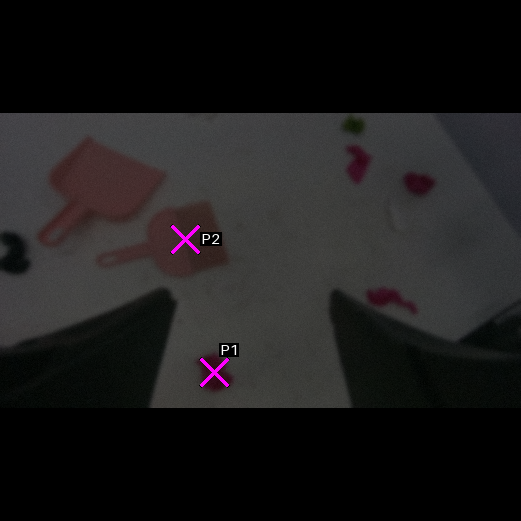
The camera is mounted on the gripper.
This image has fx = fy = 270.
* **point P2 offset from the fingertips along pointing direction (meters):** 0.224
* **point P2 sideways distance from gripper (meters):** 0.119 left
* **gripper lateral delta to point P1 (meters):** 0.059 left
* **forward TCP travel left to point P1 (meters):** 0.038
